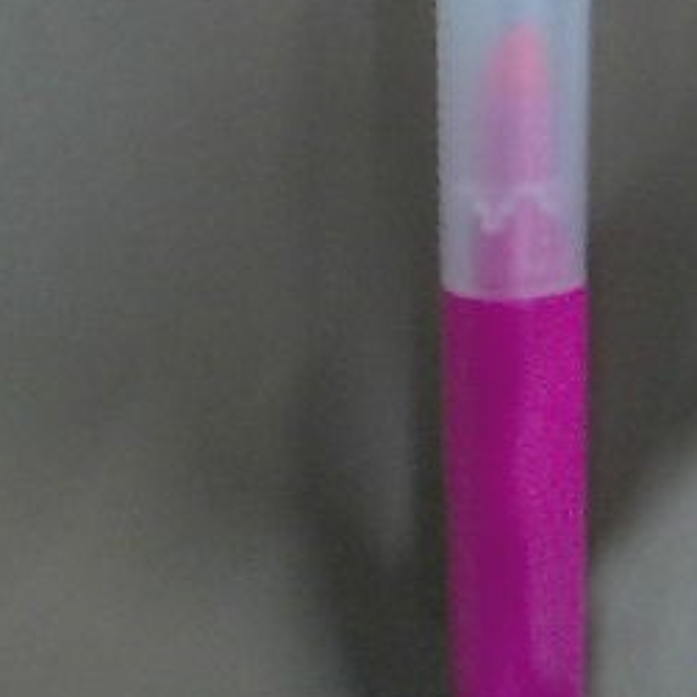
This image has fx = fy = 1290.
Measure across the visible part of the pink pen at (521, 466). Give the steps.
True size ≈ 1.5 cm
Opposite edges: (445, 466), (584, 466)
Size in the image = 584 - 445 = 139 px
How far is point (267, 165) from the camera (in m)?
0.145
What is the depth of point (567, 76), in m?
0.128
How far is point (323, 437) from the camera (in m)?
0.154
